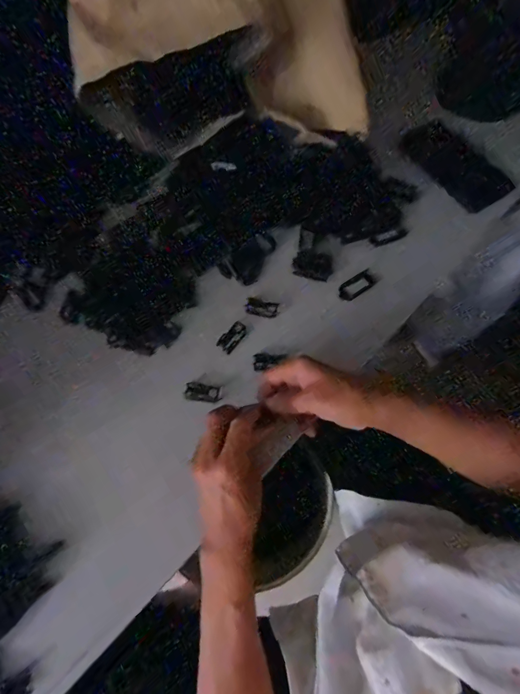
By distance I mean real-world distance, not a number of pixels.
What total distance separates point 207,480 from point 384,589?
0.612 ft

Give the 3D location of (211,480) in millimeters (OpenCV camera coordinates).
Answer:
(-41, 113, 304)

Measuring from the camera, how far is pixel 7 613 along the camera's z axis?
34.8cm

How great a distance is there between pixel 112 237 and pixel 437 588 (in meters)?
0.491

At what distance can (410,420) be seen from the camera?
370 millimetres

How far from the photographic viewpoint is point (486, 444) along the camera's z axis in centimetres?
34.2

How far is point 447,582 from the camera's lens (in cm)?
27.6

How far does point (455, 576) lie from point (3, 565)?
0.416m

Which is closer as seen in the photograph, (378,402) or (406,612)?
(406,612)

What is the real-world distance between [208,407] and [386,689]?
0.932 ft

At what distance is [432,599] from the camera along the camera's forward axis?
0.902ft

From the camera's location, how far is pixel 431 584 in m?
0.286

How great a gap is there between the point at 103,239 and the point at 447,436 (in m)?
0.452

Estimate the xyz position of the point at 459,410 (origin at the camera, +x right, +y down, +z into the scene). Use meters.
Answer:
(0.195, 0.062, 0.350)

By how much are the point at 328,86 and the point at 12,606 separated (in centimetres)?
68.1

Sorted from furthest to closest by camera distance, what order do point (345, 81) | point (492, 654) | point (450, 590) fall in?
point (345, 81) → point (450, 590) → point (492, 654)

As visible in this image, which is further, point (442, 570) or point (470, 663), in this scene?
point (442, 570)

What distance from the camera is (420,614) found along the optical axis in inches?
10.72

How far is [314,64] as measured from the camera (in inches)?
17.46

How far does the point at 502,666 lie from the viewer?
0.203m

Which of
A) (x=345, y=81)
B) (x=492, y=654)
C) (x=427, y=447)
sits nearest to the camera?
(x=492, y=654)

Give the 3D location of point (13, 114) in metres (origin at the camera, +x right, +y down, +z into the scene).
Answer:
(-0.257, -0.243, 0.374)

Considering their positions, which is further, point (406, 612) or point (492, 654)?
point (406, 612)
